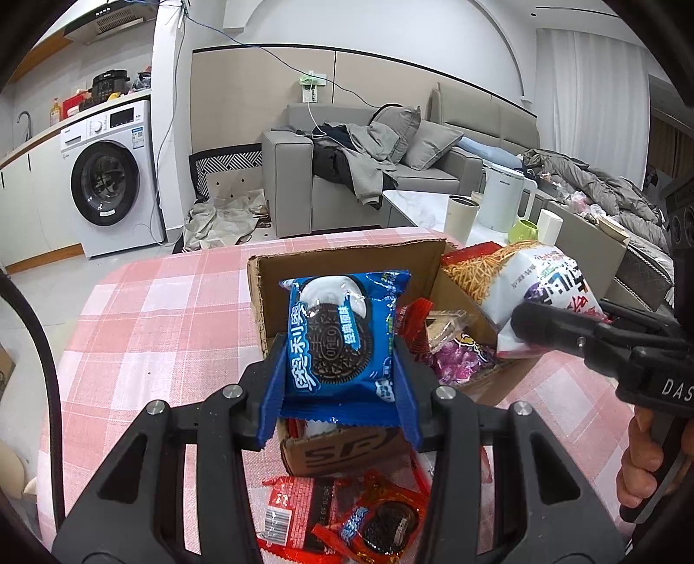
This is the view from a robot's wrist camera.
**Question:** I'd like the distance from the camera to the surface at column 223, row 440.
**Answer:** 52 millimeters

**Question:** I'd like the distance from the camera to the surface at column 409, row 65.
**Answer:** 2400 millimeters

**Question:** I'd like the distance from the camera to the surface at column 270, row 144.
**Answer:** 1557 millimeters

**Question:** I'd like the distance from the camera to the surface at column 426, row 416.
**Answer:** 64 millimeters

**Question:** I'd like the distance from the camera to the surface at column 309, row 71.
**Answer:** 2177 millimeters

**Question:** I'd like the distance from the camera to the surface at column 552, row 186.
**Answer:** 1288 millimeters

